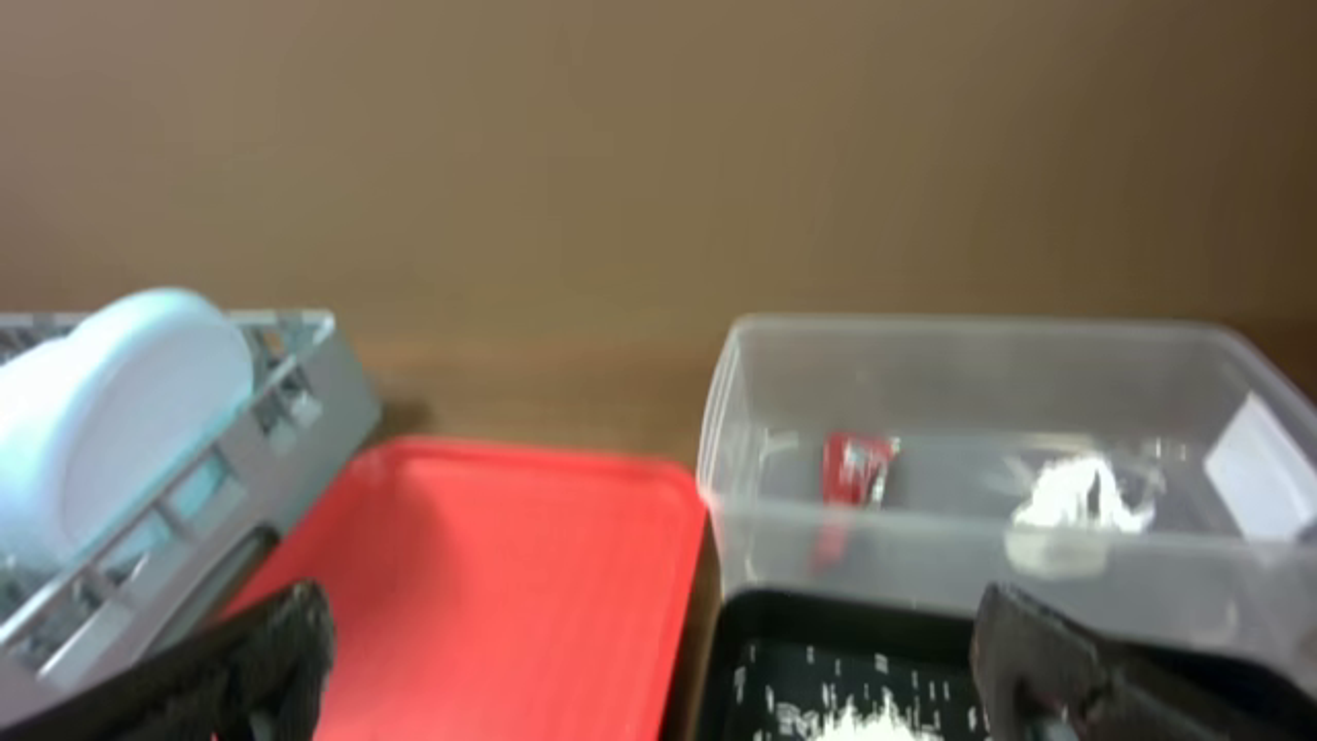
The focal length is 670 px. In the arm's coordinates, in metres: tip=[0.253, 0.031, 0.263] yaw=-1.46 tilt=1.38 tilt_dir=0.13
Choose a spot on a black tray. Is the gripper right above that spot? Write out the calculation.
Black tray: at (811, 651)
Going straight down, the gripper lands: below the picture
Gap right in the picture: about 0.061 m
Gap up in the picture: about 0.157 m
Picture right, in the arm's axes = (cos(yaw), sin(yaw)) = (cos(-1.46), sin(-1.46)) = (0.111, -0.994)
Picture up, in the arm's axes = (-sin(yaw), cos(yaw)) = (0.994, 0.111)
Move = gap right * picture right + gap up * picture up = 0.061 * (0.111, -0.994) + 0.157 * (0.994, 0.111) = (0.163, -0.043) m
New position = tip + move = (0.253, 0.031) + (0.163, -0.043) = (0.416, -0.012) m
Length of the move = sqrt(0.163^2 + (-0.043)^2) = 0.169 m
Lined up (within 0.02 m)? 0.169 >= 0.02, so no
